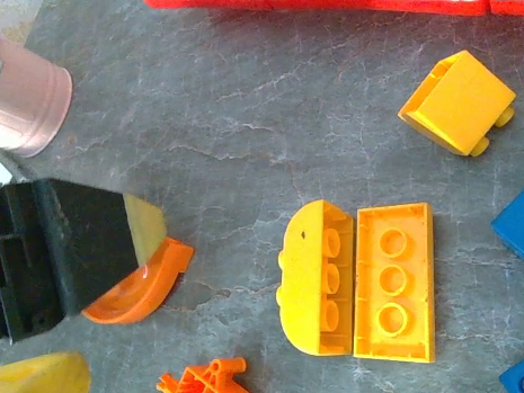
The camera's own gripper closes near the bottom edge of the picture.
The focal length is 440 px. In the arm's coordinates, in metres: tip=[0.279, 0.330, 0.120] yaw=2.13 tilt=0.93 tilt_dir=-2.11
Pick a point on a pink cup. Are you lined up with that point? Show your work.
Pink cup: pixel (33, 89)
Going straight down, the gripper lands at: (445, 369)
Error right in the picture ~ -0.303 m
Error up in the picture ~ 0.218 m
Picture right, in the arm's axes = (cos(yaw), sin(yaw)) = (cos(2.13), sin(2.13)) = (-0.531, 0.848)
Picture up, in the arm's axes = (-sin(yaw), cos(yaw)) = (-0.848, -0.531)
Move = error right * picture right + error up * picture up = -0.303 * (-0.531, 0.848) + 0.218 * (-0.848, -0.531) = (-0.024, -0.373) m
Target = tip + move = (0.279, 0.330) + (-0.024, -0.373) = (0.255, -0.043) m
Length of the move = sqrt((-0.024)**2 + (-0.373)**2) = 0.374 m
Lined up (within 0.02 m)? 0.374 >= 0.02, so no
